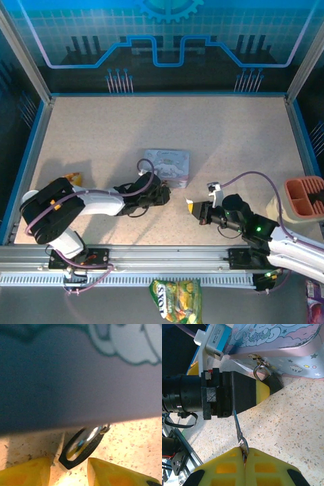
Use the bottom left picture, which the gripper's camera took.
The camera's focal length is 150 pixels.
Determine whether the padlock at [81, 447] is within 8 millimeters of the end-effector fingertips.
No
